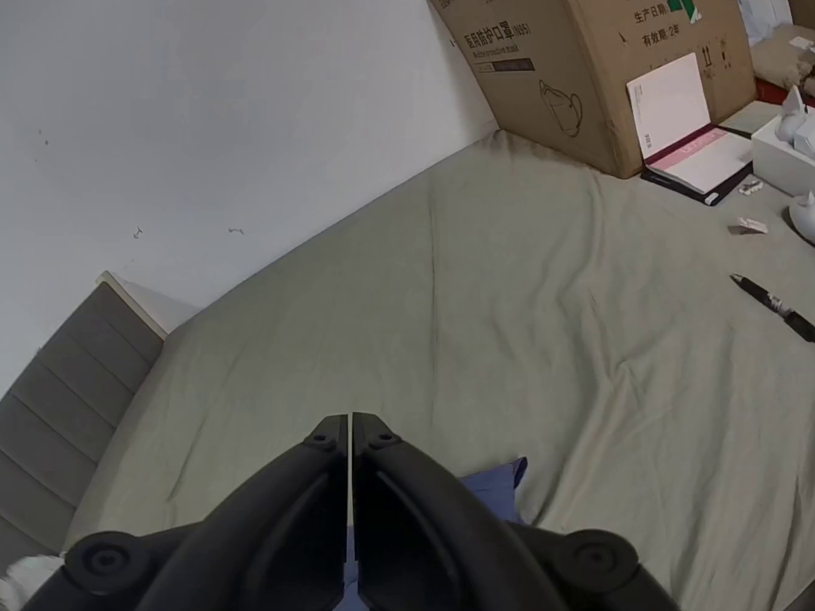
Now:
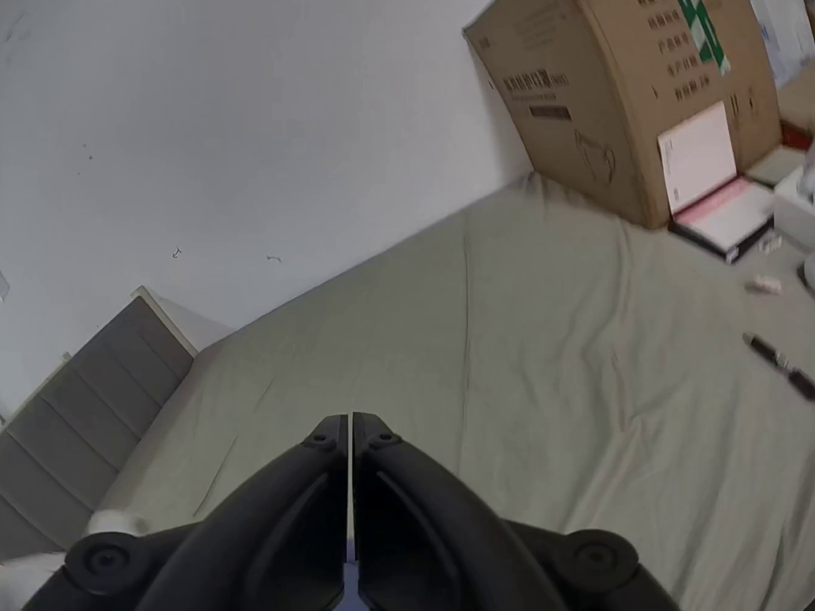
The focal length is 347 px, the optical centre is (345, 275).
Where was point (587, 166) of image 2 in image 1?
[553, 116]
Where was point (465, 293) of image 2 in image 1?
[432, 250]
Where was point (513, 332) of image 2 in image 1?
[483, 285]
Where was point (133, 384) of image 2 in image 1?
[103, 373]
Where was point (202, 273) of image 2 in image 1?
[165, 252]
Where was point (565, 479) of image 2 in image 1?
[550, 435]
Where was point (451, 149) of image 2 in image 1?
[412, 109]
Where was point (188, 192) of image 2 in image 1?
[146, 170]
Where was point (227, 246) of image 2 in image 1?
[188, 222]
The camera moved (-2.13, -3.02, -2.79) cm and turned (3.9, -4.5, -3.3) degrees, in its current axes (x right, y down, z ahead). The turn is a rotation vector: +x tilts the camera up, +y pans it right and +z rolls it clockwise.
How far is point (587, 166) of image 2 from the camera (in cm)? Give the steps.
Match in image 1: (553, 116)
Lens distortion: too large to triangulate
Estimated depth ≈ 60.8 cm
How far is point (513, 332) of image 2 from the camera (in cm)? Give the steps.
Match in image 1: (483, 285)
Lens distortion: too large to triangulate
Estimated depth ≈ 51.4 cm
